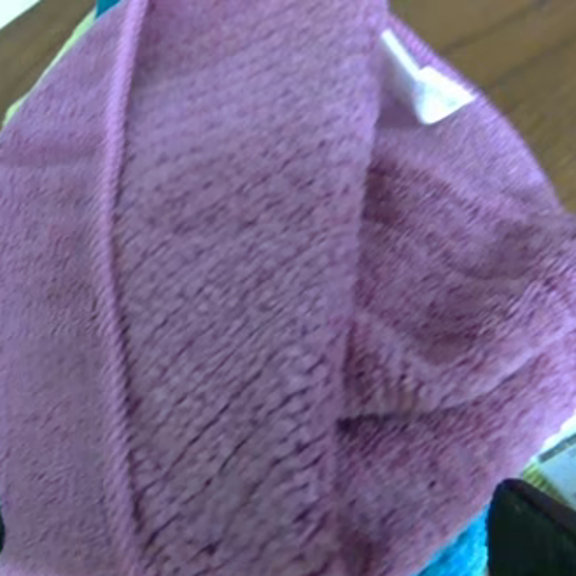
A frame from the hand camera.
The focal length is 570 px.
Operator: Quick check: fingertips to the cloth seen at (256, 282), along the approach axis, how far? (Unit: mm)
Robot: 37
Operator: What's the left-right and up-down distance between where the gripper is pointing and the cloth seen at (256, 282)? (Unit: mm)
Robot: 4 right, then 28 up
